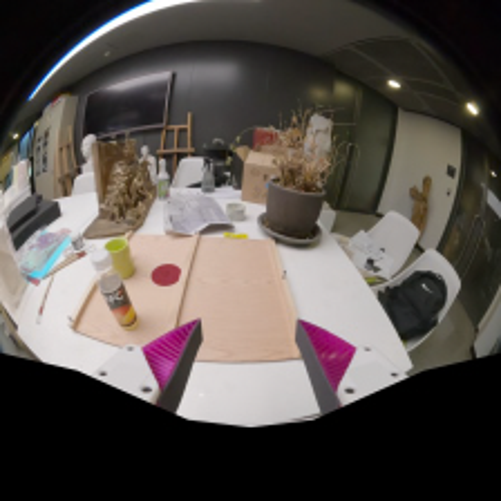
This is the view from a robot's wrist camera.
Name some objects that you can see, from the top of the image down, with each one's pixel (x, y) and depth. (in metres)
- wooden easel: [188, 150]; 2.212 m
- cardboard box: [258, 168]; 0.944 m
- white chair: [188, 171]; 1.778 m
- spray can: [206, 180]; 1.061 m
- brown sculpture: [126, 191]; 0.707 m
- potted dried plant: [294, 200]; 0.642 m
- white chair: [394, 233]; 1.156 m
- yellow-green cup: [121, 262]; 0.441 m
- dark red disc: [164, 276]; 0.509 m
- spray can: [112, 289]; 0.286 m
- wooden board: [238, 289]; 0.504 m
- wooden board: [157, 309]; 0.411 m

